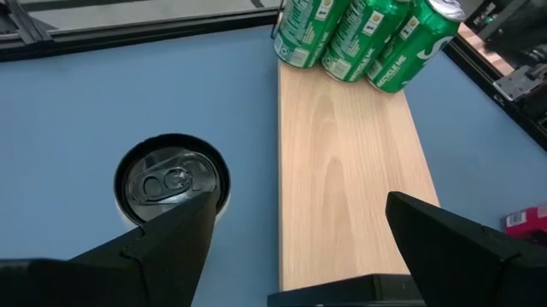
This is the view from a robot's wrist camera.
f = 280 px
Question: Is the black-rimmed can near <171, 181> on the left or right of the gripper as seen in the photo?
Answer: left

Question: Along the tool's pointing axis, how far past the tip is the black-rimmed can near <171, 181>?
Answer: 26 mm

